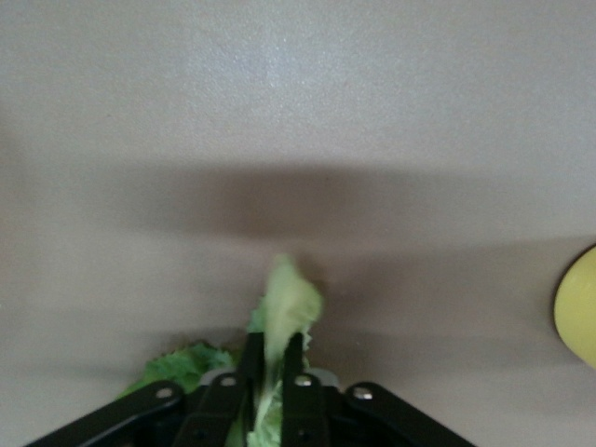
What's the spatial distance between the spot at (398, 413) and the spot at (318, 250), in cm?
7.3 centimeters
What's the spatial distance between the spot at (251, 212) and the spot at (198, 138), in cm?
3.7 centimeters
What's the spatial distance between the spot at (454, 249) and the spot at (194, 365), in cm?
12.8 centimeters
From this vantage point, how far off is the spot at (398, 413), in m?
0.100 meters
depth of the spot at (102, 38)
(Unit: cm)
13.8 centimeters
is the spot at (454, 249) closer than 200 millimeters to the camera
Yep
